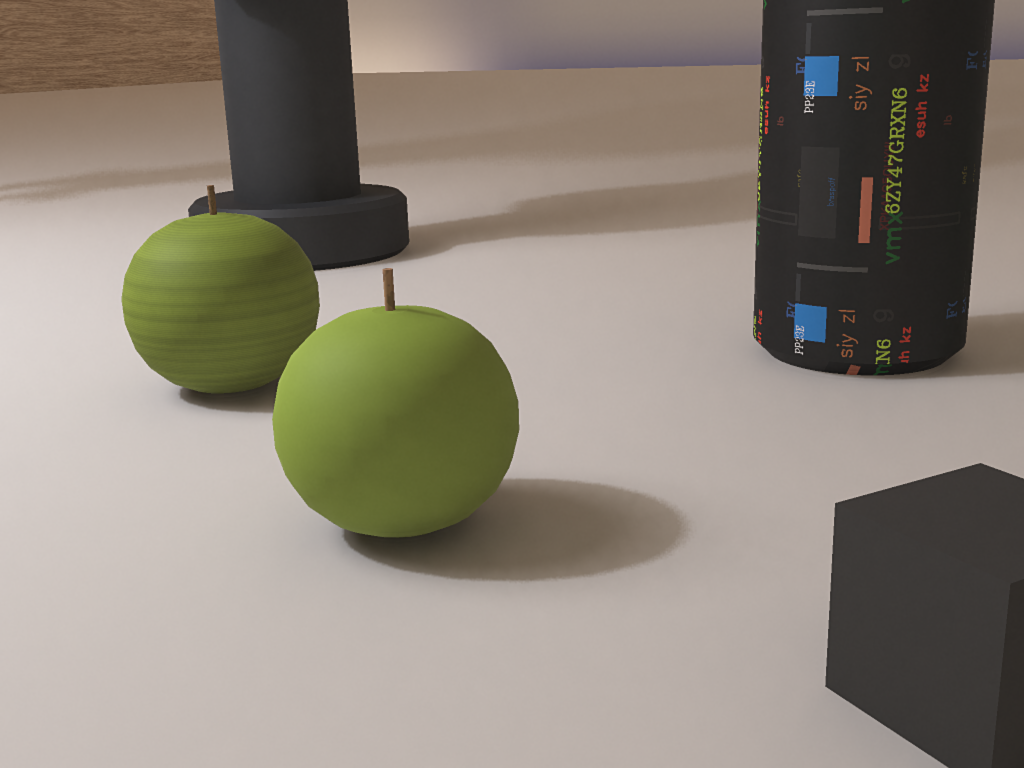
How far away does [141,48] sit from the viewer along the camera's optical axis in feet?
15.387

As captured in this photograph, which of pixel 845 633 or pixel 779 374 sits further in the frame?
pixel 779 374

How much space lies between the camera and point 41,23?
4.251 m

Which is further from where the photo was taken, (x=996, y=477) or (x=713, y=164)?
(x=713, y=164)

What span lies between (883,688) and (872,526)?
1.17 inches

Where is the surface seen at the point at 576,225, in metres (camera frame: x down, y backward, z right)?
(-0.106, -0.763, 0.043)

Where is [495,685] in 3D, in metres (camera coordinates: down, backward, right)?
(0.058, -0.219, -0.003)

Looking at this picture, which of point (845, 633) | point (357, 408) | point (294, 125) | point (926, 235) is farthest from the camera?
point (294, 125)

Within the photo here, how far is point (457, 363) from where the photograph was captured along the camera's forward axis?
265mm

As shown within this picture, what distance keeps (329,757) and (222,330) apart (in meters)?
0.210

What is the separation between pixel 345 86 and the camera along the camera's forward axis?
651 mm

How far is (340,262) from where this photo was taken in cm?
63.7

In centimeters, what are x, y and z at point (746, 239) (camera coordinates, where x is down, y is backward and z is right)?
(-8.7, -69.0, 14.2)

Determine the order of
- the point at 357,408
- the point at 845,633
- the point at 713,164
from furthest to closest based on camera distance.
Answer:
the point at 713,164, the point at 357,408, the point at 845,633

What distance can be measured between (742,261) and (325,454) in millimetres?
408

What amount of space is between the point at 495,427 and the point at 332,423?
0.038 m

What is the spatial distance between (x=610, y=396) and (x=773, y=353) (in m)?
0.074

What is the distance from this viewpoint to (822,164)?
390 millimetres

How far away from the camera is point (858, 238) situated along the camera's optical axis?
1.281 ft

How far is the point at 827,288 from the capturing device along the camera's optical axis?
1.311 ft

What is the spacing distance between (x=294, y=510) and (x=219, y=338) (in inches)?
3.86

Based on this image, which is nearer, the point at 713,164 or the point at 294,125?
the point at 294,125

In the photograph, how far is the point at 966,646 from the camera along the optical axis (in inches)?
7.19
